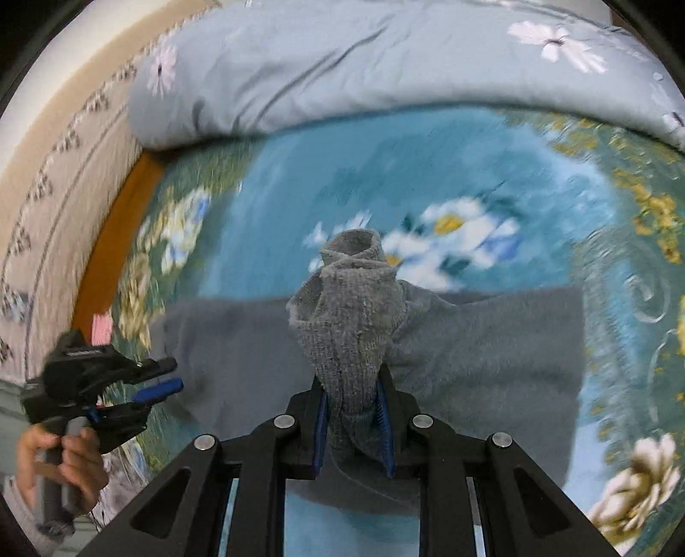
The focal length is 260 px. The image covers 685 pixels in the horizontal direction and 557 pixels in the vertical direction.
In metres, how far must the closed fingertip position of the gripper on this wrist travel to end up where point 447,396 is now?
0.10

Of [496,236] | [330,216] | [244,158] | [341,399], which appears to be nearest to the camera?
[341,399]

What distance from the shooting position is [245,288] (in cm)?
34.5

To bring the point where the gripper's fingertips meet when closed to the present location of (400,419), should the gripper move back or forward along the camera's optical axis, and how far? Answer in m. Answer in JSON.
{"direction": "back", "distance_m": 0.048}

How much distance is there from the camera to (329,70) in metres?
0.38

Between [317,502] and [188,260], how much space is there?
43.5 centimetres

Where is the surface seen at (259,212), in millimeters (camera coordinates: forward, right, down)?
(387, -128, -121)

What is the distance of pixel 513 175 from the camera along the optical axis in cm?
24.0

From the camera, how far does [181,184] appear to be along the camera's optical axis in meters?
0.57

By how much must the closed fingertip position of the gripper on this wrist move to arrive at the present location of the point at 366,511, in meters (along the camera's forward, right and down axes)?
(0.057, 0.020, 0.166)

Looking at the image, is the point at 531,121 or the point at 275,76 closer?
the point at 531,121

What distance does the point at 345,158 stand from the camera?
35.2cm

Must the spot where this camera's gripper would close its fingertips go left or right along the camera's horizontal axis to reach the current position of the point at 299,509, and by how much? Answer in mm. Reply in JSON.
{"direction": "left", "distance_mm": 47}

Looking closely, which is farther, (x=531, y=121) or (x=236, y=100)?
(x=236, y=100)

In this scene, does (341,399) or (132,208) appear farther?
(132,208)

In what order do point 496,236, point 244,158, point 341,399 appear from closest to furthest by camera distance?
1. point 341,399
2. point 496,236
3. point 244,158

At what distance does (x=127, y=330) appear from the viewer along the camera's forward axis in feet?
1.57

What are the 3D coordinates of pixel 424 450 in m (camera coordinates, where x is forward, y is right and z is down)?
(0.069, 0.024, 0.048)

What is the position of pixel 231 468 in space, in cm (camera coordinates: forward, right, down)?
(6.3, -3.3, 5.3)

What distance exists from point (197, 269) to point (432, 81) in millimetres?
480

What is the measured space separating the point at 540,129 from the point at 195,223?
0.61 meters

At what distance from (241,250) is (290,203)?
0.327 ft

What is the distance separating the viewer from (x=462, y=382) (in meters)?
0.18

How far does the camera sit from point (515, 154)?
24.7cm

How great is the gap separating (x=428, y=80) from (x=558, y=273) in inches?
12.48

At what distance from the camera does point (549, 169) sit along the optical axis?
0.22 m

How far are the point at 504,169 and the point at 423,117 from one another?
6.00 inches
